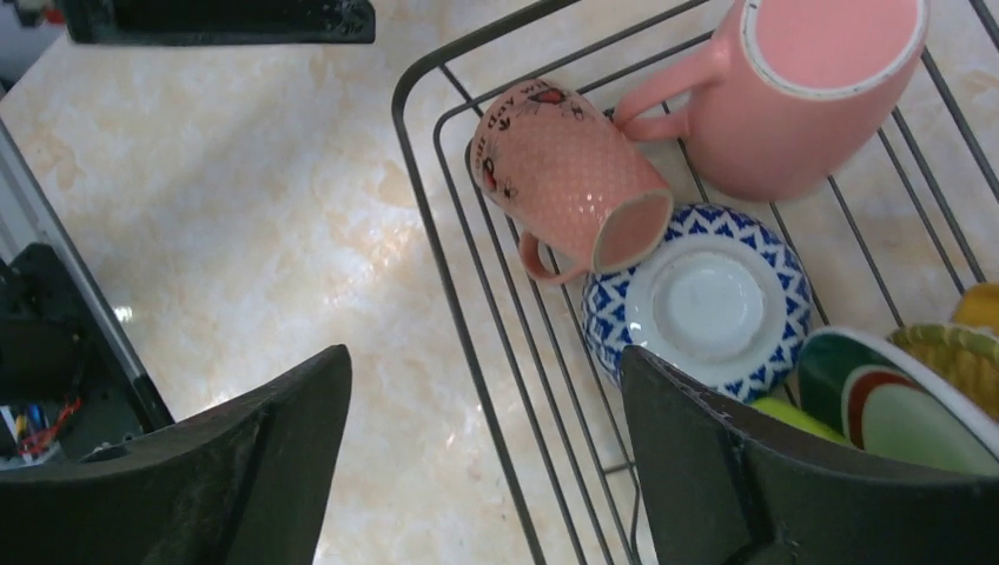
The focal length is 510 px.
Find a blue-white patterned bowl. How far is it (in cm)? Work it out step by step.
Position in the image: (709, 303)
Edges: (585, 284), (811, 314)
Apparent size = sqrt((811 - 585)^2 + (314 - 284)^2) = 228 px
Actual size: about 10.3 cm
Depth = focal length * actual size / apparent size = 510 * 10.3 / 228 = 23.0 cm
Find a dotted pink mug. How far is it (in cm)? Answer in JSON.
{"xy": [570, 179], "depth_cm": 21.1}
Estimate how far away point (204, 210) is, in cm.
38.6
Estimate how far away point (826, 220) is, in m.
0.28
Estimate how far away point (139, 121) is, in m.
0.41
